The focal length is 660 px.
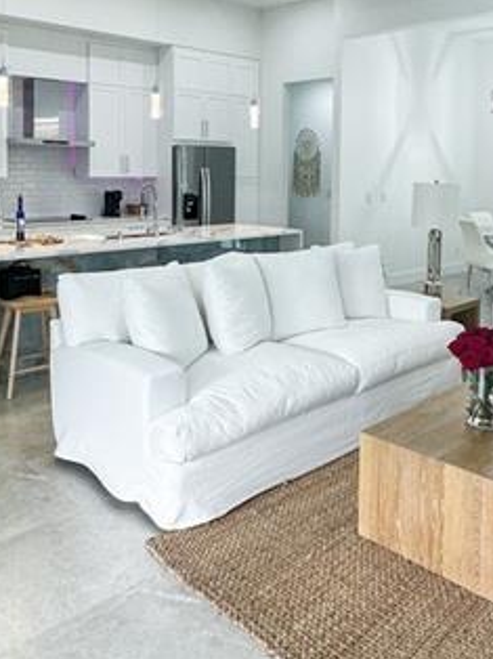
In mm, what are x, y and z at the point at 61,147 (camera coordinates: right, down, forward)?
(-1944, -1973, 6863)

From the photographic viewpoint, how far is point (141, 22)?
6541mm

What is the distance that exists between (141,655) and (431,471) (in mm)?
1048

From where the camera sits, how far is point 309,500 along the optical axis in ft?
9.53

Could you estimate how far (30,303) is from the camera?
400 centimetres

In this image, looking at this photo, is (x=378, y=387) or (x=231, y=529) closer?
(x=231, y=529)

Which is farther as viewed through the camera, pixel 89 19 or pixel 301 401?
pixel 89 19

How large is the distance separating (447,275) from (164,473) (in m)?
6.73

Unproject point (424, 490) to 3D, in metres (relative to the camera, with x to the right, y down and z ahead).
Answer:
(0.62, 0.51, 2.40)

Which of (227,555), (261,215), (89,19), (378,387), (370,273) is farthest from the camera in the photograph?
(261,215)

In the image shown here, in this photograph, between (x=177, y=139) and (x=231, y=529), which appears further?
(x=177, y=139)

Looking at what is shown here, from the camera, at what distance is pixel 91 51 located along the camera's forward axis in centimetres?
656

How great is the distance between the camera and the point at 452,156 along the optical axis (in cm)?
849

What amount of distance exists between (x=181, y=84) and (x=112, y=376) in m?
5.09

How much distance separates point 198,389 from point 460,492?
3.64 feet

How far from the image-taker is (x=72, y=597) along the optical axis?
238 centimetres

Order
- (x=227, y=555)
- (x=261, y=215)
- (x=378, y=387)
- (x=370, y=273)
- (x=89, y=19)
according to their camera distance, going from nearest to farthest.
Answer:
(x=227, y=555) → (x=378, y=387) → (x=370, y=273) → (x=89, y=19) → (x=261, y=215)

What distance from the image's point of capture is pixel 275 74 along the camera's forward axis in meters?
7.57

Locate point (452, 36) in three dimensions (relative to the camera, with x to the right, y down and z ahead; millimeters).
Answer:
(2705, -3860, 7991)

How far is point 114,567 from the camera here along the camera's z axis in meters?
2.53

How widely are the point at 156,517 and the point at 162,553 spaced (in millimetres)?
192

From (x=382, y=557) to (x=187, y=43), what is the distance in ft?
19.9

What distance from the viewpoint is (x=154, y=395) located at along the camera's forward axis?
105 inches
